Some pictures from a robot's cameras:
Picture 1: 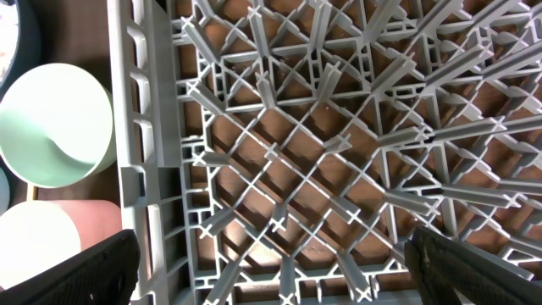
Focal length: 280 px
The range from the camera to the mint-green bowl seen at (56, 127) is three hundred two millimetres.
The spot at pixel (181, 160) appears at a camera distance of two hundred eighty-two millimetres.
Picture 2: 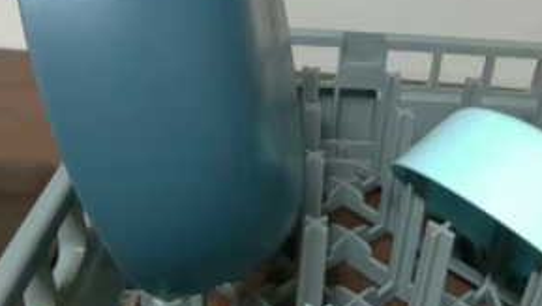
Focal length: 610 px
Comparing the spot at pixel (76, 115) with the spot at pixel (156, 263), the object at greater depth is the spot at pixel (156, 263).
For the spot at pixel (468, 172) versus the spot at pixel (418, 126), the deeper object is the spot at pixel (418, 126).
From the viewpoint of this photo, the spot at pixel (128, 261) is one hundred eighty-two millimetres away.
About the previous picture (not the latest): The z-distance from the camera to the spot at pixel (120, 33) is two hundred six millimetres.
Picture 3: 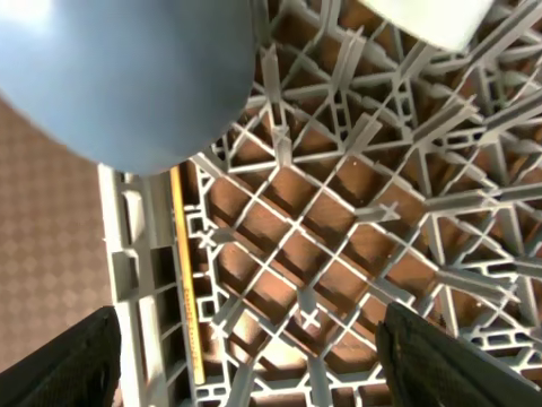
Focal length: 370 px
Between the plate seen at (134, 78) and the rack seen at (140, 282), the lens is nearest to the plate.
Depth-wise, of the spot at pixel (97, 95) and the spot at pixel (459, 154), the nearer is the spot at pixel (97, 95).
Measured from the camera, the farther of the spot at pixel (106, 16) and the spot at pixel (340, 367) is the spot at pixel (340, 367).
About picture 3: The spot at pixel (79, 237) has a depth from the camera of three hundred eleven millimetres.
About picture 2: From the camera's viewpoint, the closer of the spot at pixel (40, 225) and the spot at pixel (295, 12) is the spot at pixel (40, 225).
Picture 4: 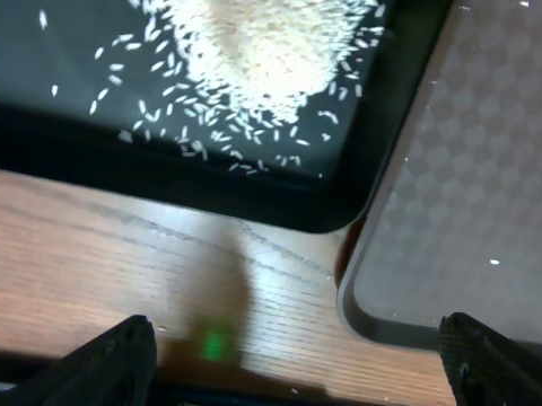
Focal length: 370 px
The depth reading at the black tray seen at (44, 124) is two hundred millimetres.
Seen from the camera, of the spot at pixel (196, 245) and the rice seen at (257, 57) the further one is the spot at pixel (196, 245).
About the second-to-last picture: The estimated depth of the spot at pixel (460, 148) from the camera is two hundred ninety-three millimetres.
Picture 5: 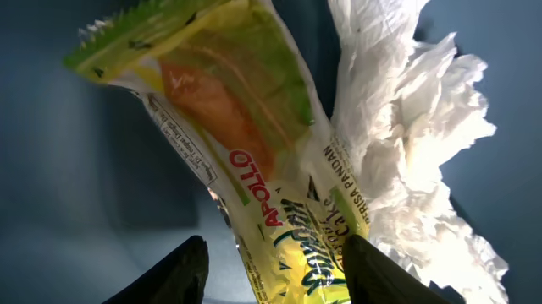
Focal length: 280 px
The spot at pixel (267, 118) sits seventy-five millimetres from the camera.
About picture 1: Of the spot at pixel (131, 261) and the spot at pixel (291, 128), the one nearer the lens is the spot at pixel (131, 261).
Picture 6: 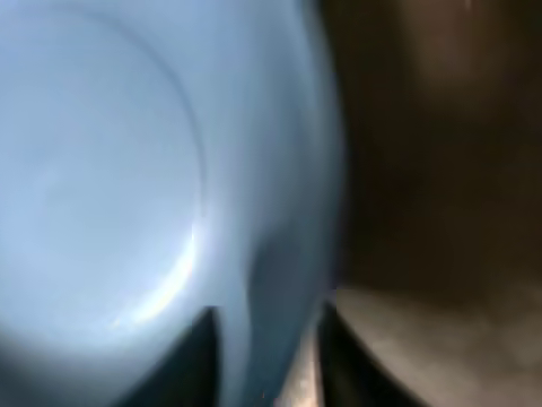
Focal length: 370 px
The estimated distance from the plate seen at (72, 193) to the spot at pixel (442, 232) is one hundred nineteen millimetres.
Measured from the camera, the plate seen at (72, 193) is one hundred twenty-five millimetres away.
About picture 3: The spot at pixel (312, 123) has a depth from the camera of two hundred ninety millimetres.
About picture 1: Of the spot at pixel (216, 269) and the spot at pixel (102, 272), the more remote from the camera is the spot at pixel (216, 269).
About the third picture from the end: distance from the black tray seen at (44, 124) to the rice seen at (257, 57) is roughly one hundred eighteen millimetres
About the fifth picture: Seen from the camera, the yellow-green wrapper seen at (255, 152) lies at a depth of seventy-seven millimetres.
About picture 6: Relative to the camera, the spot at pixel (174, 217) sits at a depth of one hundred seventeen millimetres.
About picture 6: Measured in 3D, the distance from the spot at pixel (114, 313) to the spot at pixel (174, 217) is forty-one millimetres.
